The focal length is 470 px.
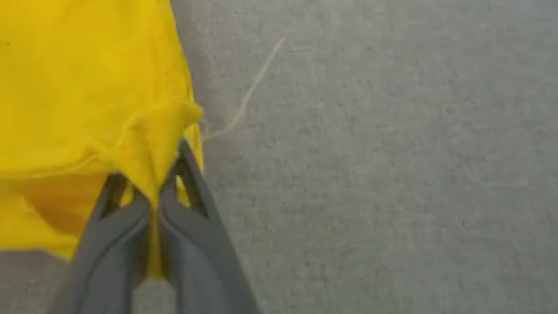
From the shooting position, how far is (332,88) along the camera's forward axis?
21.1cm

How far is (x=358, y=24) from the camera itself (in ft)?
0.783

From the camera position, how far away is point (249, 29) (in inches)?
9.15

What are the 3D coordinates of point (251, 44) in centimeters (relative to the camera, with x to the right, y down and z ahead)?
(-1.2, -5.4, 22.6)

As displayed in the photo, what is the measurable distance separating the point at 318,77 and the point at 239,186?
0.216 ft

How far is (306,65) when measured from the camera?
0.219 metres

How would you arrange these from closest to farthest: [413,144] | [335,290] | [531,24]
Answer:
[335,290], [413,144], [531,24]

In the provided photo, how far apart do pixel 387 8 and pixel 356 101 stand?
68 mm

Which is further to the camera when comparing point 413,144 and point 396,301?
point 413,144

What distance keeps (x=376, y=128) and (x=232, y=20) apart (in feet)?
0.297

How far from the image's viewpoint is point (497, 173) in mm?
194

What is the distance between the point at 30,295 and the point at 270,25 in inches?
6.37

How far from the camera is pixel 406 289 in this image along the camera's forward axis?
0.541ft

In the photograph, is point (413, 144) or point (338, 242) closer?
point (338, 242)

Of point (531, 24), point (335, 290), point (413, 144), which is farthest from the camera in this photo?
point (531, 24)

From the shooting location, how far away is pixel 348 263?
16.8 centimetres

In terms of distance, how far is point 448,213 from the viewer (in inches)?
7.16

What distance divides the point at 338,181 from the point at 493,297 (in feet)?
0.184

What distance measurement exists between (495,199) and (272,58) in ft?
0.331

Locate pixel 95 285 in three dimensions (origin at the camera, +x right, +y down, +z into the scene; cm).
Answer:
(-2.5, 1.8, 6.4)

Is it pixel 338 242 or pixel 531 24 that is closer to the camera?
pixel 338 242

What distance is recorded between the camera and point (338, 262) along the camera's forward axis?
16.8 centimetres

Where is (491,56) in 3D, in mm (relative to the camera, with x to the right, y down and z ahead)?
(92, -45, 231)
